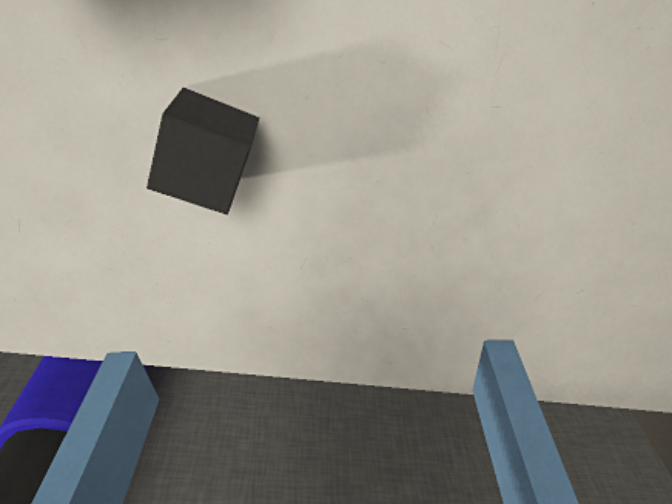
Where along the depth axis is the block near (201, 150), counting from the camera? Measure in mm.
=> approximately 200 mm
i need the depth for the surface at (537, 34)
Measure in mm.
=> approximately 211 mm
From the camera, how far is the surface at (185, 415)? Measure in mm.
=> approximately 486 mm
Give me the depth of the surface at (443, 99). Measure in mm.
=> approximately 229 mm
